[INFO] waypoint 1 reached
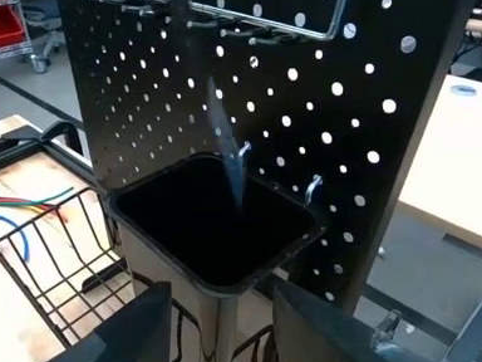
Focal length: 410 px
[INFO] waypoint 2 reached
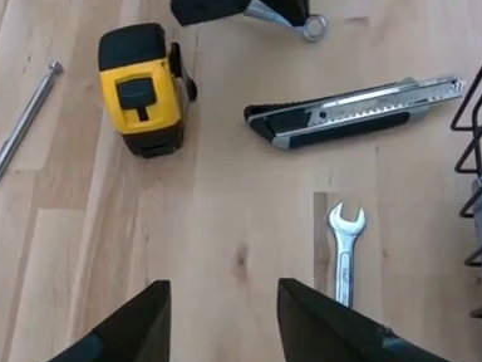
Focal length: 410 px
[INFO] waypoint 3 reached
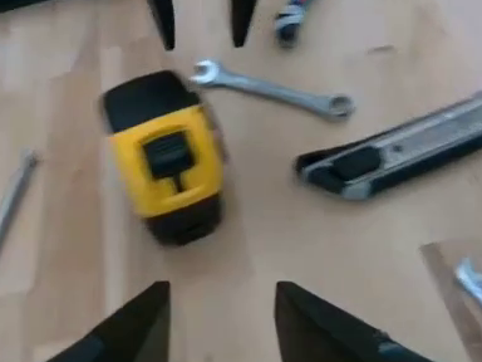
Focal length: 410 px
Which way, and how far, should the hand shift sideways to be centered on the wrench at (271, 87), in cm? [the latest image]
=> 5.1 centimeters to the right
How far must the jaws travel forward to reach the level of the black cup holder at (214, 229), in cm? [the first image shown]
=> 14.4 centimeters
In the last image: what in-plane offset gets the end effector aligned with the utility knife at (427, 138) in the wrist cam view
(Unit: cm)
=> 12.8 centimeters to the right; 2.1 centimeters up
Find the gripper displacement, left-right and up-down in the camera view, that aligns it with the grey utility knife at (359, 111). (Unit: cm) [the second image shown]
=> 11.5 centimeters to the right; 3.0 centimeters up
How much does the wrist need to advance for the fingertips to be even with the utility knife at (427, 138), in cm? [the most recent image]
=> 13.8 centimeters
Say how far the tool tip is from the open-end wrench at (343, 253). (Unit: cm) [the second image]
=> 19.2 centimeters
